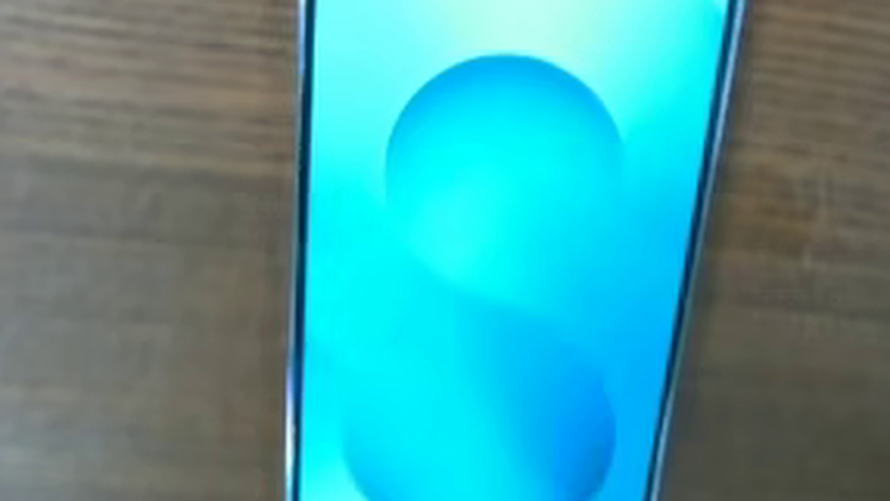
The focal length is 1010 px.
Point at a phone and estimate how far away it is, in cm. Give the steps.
Position in the image: (524, 10)
Opposite edges: (298, 251), (692, 276)
Span in pixels = sqrt((692 - 298)^2 + (276 - 251)^2) = 395 px
True span: about 6.9 cm
Distance = focal length * true span / span in pixels = 1010 * 6.9 / 395 = 17.6 cm
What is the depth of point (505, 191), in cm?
17.2
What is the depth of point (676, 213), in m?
0.175
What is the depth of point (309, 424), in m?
0.186
